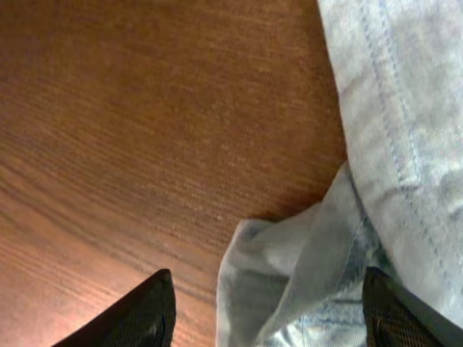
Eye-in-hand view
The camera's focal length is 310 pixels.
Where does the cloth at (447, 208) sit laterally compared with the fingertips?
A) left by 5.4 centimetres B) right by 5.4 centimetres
B
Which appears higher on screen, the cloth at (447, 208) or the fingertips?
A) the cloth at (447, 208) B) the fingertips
A
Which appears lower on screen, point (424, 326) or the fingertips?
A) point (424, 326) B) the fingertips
A
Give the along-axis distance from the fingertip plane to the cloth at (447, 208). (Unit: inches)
0.3 inches
